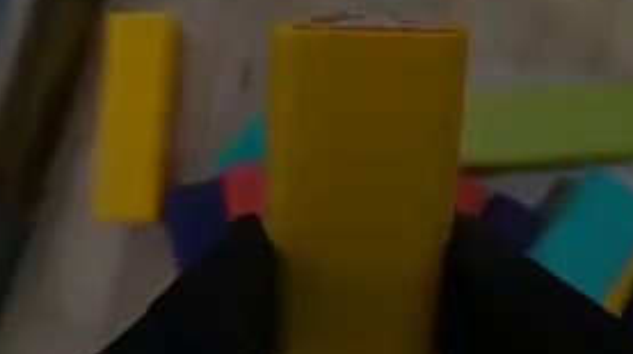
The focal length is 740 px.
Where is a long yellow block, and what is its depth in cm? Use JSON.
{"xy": [138, 76], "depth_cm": 26.0}
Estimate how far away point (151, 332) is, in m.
0.070
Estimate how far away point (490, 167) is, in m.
0.233
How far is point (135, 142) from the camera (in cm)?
25.7
